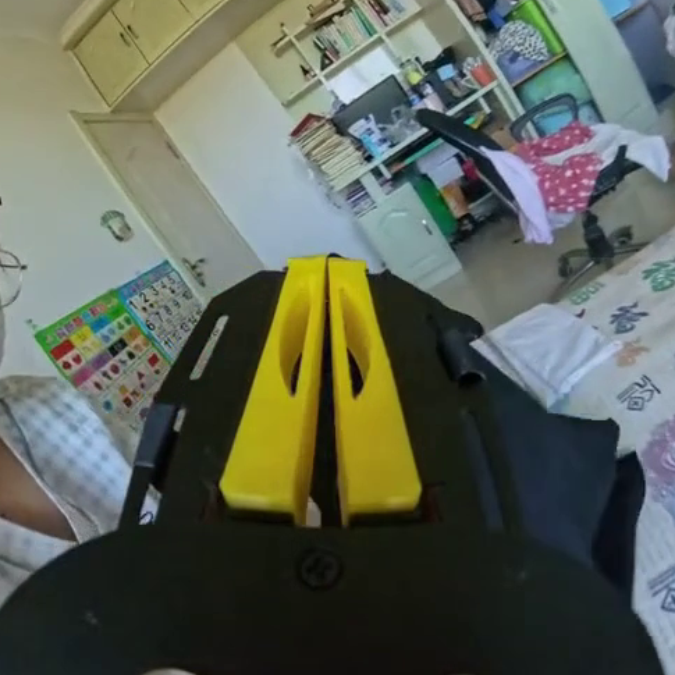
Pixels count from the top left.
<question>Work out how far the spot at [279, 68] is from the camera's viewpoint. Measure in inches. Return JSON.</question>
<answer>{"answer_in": 79.1}</answer>
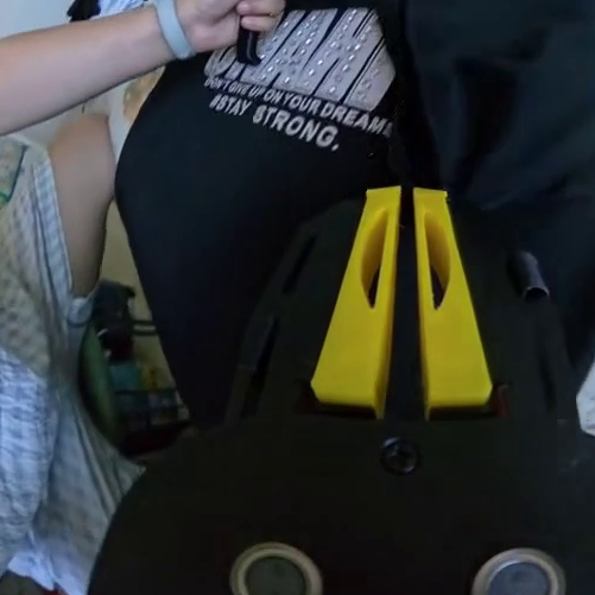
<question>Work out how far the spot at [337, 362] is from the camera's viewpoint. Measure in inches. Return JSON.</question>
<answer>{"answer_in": 2.8}</answer>
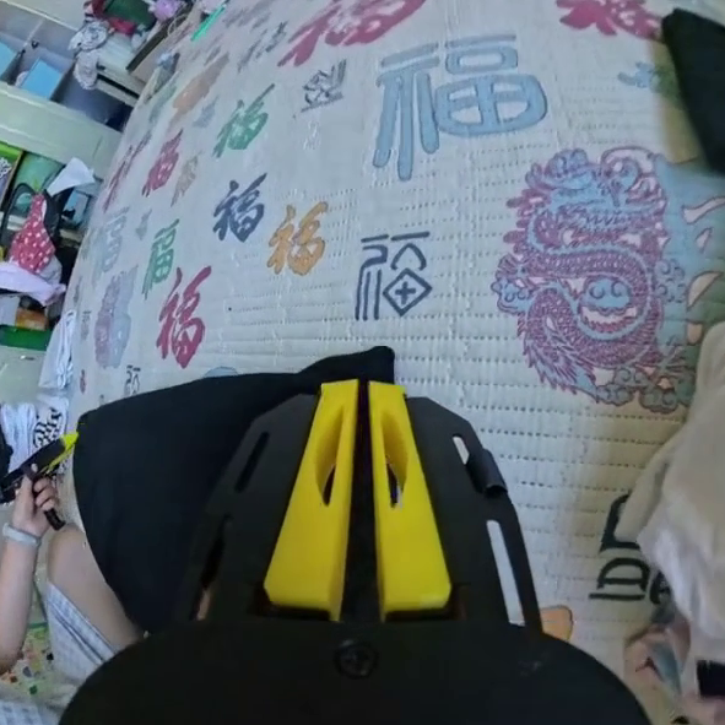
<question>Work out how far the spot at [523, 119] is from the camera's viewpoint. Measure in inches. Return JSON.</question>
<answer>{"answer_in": 7.1}</answer>
